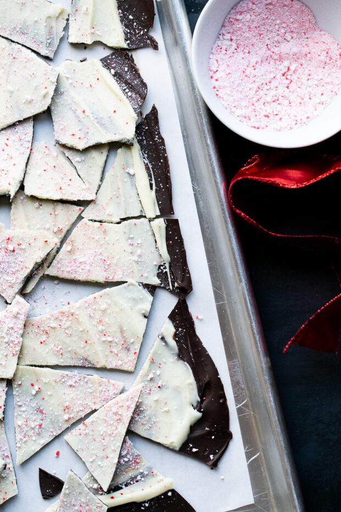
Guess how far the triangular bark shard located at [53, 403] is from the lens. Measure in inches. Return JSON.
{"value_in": 18.0}
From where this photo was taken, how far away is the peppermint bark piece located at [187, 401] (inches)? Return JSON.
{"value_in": 18.2}
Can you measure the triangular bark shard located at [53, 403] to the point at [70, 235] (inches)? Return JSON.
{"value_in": 4.4}
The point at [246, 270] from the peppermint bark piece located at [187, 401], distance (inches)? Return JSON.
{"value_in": 3.8}
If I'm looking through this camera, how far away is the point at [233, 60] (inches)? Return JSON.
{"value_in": 18.0}
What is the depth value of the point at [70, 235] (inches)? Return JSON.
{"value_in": 18.4}
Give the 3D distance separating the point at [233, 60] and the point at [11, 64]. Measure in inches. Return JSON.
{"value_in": 5.8}
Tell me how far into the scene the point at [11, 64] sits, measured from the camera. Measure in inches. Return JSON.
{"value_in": 18.1}
